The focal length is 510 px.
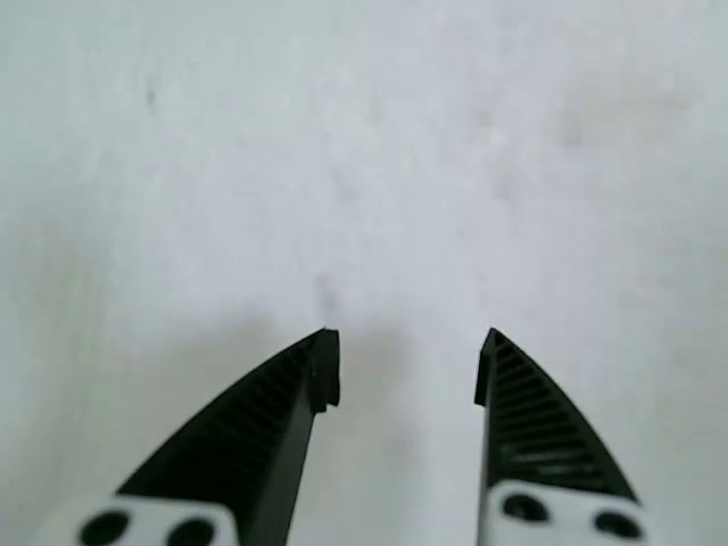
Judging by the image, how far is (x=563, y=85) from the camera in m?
0.180

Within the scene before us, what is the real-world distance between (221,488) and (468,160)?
13.0 centimetres

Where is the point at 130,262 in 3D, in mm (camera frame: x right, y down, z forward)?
(-78, -4, 170)

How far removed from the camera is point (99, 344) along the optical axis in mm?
162

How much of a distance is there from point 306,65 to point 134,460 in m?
0.145

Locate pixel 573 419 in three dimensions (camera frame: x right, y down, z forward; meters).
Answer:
(0.039, 0.027, 0.096)

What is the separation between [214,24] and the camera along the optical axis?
0.200 metres

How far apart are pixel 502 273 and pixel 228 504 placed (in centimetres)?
10.8

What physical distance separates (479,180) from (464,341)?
0.055 meters

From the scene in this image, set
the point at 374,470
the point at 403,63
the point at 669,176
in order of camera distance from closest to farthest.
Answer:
1. the point at 374,470
2. the point at 669,176
3. the point at 403,63

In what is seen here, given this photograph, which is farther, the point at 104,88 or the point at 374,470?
the point at 104,88

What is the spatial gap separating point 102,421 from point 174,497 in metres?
0.089

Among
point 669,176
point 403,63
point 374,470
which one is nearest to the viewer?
point 374,470

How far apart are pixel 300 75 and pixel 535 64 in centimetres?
8.5

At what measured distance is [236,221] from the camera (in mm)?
172

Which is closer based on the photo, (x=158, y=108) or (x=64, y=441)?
(x=64, y=441)

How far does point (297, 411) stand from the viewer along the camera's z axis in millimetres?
105

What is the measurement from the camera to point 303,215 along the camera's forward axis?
171mm

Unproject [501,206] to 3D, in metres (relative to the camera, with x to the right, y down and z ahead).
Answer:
(0.044, -0.022, 0.167)

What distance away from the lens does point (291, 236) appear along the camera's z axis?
0.554 ft

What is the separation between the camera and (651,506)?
13.7 centimetres

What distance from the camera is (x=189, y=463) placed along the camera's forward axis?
8.7cm

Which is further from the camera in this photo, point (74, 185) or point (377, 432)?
point (74, 185)
